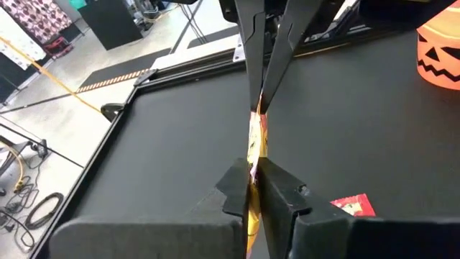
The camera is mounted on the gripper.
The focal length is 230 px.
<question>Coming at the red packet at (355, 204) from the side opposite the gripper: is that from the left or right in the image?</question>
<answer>right</answer>
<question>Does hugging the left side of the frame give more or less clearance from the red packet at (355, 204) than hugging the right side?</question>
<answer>more</answer>
